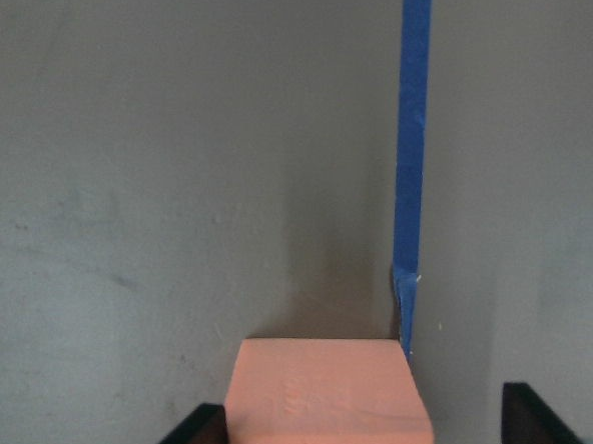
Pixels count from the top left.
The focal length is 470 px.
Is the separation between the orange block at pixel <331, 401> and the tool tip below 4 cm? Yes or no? Yes
